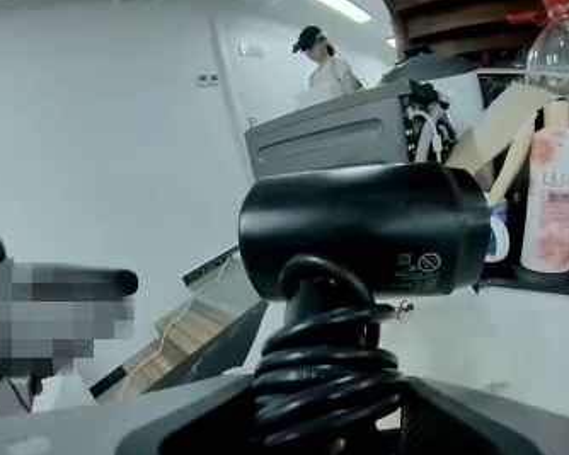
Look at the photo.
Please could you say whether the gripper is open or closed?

Partly open, around a handle

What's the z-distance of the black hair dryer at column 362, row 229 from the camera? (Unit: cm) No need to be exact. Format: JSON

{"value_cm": 11}

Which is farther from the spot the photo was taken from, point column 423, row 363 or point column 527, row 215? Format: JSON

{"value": "point column 527, row 215"}

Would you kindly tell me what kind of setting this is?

It is an indoor room with white walls and a pale work surface.

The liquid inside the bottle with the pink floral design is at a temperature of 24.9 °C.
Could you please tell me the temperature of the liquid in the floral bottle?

24.9 °C

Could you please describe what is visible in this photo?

A black hair dryer with its cord wound around the handle is in the foreground, in front of the gripper. To the right are a white bottle with a pink floral design and other items, and behind is a grey appliance-like object. A person in a dark cap is in the background, near a plain white wall.

